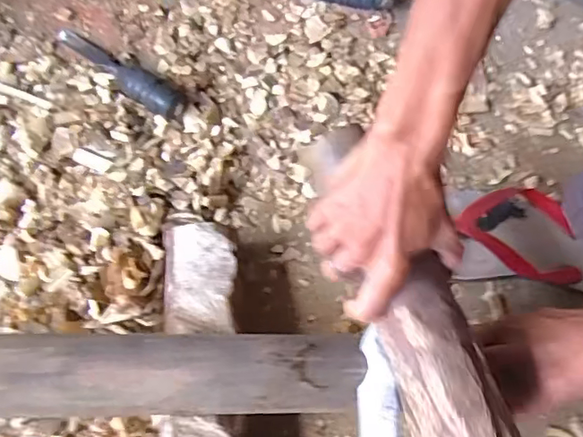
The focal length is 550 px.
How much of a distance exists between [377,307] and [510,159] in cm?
29.4

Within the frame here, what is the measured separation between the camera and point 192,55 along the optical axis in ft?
2.08

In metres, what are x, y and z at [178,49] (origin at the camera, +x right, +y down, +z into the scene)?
(-0.131, -0.196, 0.637)

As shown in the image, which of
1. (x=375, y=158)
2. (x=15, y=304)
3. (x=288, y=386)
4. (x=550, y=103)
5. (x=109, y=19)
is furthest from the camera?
(x=109, y=19)

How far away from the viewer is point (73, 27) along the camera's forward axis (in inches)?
25.88

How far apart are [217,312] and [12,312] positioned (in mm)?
203

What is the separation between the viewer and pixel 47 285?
52.6 centimetres

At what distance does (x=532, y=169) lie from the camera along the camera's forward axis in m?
0.58

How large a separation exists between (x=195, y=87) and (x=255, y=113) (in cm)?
7.4

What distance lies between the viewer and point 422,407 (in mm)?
377

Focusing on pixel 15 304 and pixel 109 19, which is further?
pixel 109 19

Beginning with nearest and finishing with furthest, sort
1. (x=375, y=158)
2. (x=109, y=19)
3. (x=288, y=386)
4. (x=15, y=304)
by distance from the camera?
(x=375, y=158) → (x=288, y=386) → (x=15, y=304) → (x=109, y=19)

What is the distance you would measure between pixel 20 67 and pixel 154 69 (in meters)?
0.15

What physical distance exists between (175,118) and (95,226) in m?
0.15

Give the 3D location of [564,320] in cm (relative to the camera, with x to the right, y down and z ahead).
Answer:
(21.3, 7.9, 43.3)

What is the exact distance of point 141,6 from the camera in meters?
0.66

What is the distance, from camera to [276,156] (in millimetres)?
587

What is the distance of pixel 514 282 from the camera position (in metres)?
0.54

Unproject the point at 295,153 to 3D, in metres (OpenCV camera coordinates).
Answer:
(0.004, -0.069, 0.588)

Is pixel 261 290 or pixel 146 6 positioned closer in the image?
pixel 261 290

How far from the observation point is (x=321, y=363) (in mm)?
430

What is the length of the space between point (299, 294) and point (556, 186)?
287mm

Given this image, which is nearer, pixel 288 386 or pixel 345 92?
pixel 288 386
